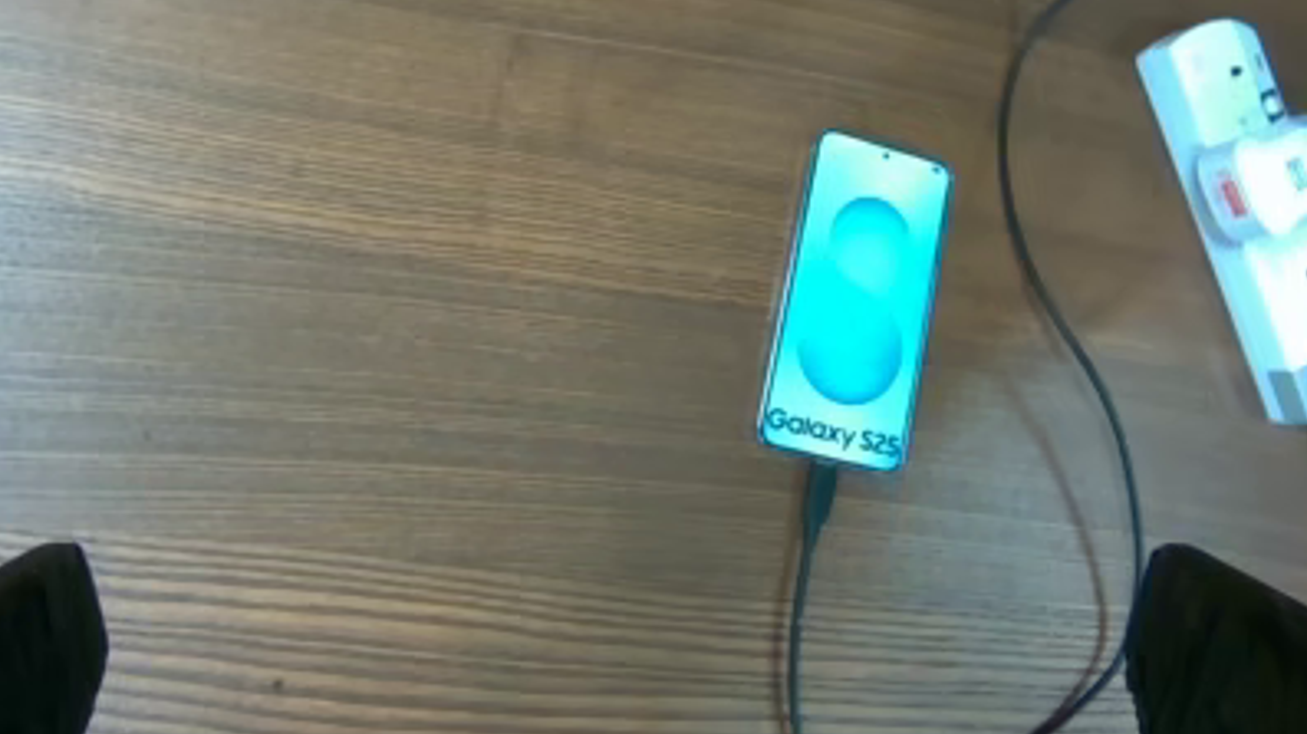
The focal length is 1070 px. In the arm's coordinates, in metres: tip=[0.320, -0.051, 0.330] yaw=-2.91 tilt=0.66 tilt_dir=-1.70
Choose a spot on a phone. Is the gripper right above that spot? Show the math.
Phone: at (864, 264)
Spot straight below the gripper: (393, 431)
Offset right in the picture: about 0.206 m
Offset up in the picture: about 0.075 m
Picture right, in the arm's axes = (cos(yaw), sin(yaw)) = (cos(-2.91), sin(-2.91)) = (-0.973, -0.230)
Picture up, in the arm's axes = (-sin(yaw), cos(yaw)) = (0.230, -0.973)
Move = offset right * picture right + offset up * picture up = 0.206 * (-0.973, -0.230) + 0.075 * (0.230, -0.973) = (-0.183, -0.120) m
Target = tip + move = (0.320, -0.051) + (-0.183, -0.120) = (0.137, -0.171) m
Distance to move = sqrt((-0.183)^2 + (-0.120)^2) = 0.219 m
Lined up (within 0.02 m)? 0.219 >= 0.02, so no
